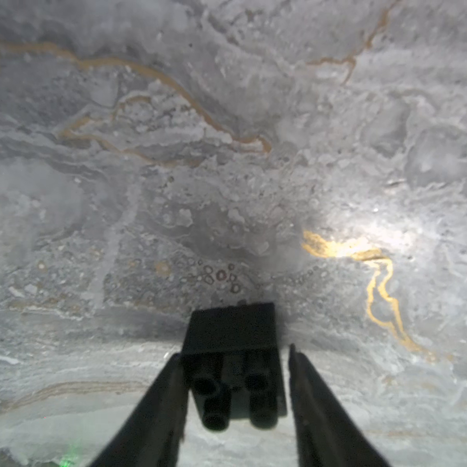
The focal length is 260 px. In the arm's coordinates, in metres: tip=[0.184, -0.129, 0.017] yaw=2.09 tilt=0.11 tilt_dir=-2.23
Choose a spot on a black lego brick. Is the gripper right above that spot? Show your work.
Black lego brick: at (229, 331)
Where the gripper would land: (240, 369)
Error right in the image ≈ -0.004 m
Error up in the image ≈ 0.017 m
Image right, in the arm's axes = (cos(yaw), sin(yaw)) = (cos(2.09), sin(2.09)) = (-0.496, 0.868)
Image up, in the arm's axes = (-sin(yaw), cos(yaw)) = (-0.868, -0.496)
Move = error right × image right + error up × image up = -0.004 × (-0.496, 0.868) + 0.017 × (-0.868, -0.496) = (-0.013, -0.012) m
New position = tip + move = (0.184, -0.129) + (-0.013, -0.012) = (0.171, -0.141) m
Length of the move = √((-0.013)² + (-0.012)²) = 0.018 m
Lined up (within 0.02 m)? 0.018 < 0.02, so yes
